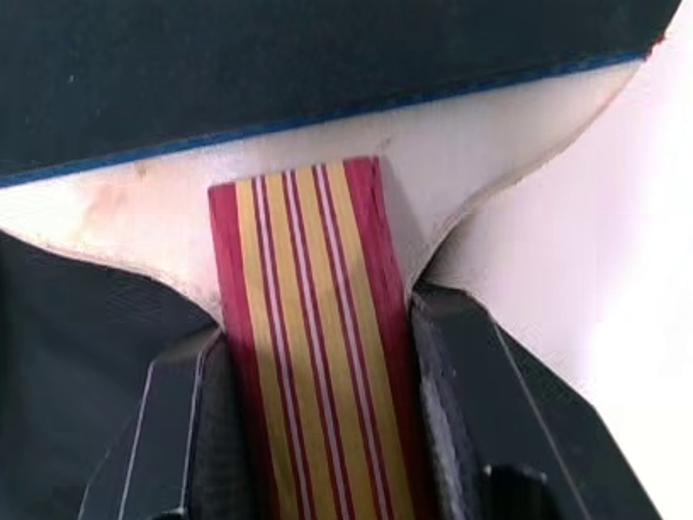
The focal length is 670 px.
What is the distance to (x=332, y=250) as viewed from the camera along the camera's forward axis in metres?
0.09

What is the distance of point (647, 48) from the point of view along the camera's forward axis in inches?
4.06

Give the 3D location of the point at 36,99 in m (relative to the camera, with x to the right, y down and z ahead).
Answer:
(-0.049, -0.026, 0.103)

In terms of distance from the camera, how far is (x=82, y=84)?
102mm

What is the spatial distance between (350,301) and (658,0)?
0.06 m

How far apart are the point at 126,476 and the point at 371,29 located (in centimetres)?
7.2

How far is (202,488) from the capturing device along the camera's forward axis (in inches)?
2.46

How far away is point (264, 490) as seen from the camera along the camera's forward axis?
0.271 ft

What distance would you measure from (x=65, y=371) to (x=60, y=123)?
0.287 feet

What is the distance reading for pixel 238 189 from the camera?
0.315ft

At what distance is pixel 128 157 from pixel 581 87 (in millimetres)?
68

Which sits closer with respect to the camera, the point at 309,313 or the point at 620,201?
the point at 309,313

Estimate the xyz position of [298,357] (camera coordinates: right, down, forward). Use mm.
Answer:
(-6, 13, 86)

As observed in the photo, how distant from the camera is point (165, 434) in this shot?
2.63 inches

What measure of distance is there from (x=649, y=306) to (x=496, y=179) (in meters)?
0.10

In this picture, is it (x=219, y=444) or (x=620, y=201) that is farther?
(x=620, y=201)

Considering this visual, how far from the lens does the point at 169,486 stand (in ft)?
0.20

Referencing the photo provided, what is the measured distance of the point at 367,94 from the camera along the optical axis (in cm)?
10.1

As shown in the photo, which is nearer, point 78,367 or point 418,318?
point 418,318

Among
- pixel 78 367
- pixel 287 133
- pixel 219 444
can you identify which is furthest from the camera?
pixel 78 367

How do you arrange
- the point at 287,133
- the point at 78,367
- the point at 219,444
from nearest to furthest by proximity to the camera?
the point at 219,444
the point at 287,133
the point at 78,367

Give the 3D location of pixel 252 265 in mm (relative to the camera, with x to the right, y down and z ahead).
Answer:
(-13, 1, 91)
